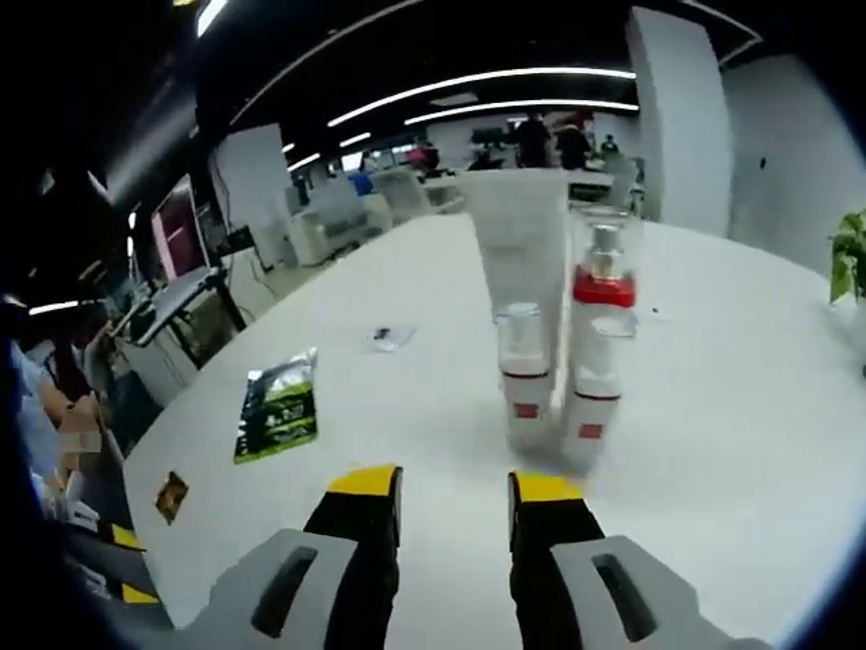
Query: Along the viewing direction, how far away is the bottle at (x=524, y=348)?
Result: about 6 in
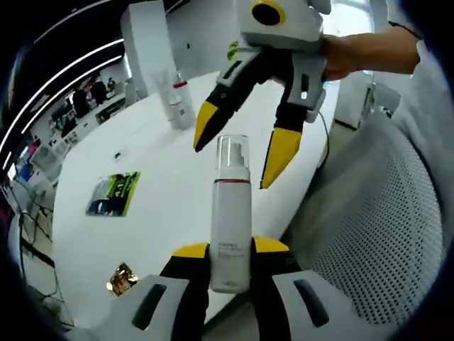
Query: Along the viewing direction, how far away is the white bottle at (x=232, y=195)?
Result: about 4 in
